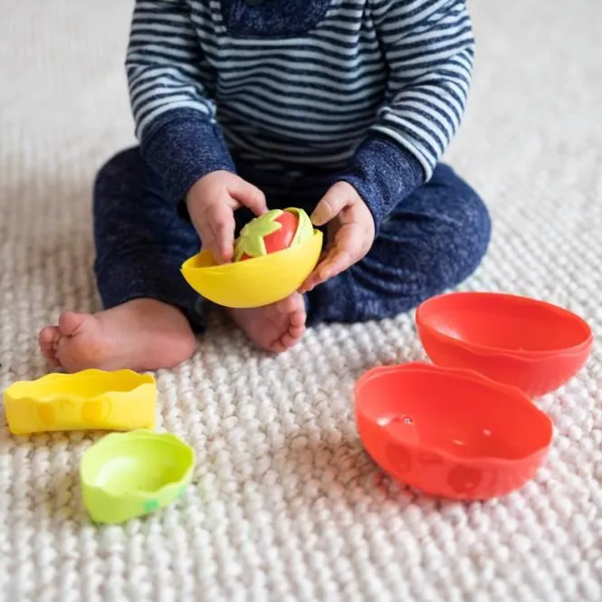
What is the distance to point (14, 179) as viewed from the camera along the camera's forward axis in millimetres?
1051

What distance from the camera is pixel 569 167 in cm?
110

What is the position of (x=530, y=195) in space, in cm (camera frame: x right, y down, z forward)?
(27, -12, 104)

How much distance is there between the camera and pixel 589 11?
1710 mm

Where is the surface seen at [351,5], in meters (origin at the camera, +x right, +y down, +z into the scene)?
(0.04, -0.26, 0.76)

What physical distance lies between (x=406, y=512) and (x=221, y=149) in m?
0.37

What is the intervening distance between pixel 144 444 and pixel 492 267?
0.43 metres

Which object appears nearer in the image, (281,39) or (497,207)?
(281,39)

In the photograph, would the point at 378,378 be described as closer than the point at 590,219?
Yes

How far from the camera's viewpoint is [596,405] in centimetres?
67

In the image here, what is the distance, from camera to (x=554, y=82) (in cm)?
140

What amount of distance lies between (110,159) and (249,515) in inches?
18.7

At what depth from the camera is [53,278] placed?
85 centimetres

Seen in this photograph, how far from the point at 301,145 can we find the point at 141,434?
0.37 meters

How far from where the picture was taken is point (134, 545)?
0.54 m

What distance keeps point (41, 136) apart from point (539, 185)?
0.65m

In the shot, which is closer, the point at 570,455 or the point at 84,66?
the point at 570,455

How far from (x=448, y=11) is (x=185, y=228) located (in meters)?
0.31

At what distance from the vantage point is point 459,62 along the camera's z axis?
783mm

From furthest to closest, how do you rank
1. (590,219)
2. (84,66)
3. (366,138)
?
1. (84,66)
2. (590,219)
3. (366,138)

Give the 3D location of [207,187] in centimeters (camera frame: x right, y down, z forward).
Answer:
(-7, -9, 71)

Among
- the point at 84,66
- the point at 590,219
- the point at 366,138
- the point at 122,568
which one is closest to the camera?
the point at 122,568

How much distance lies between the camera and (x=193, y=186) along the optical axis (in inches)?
28.5
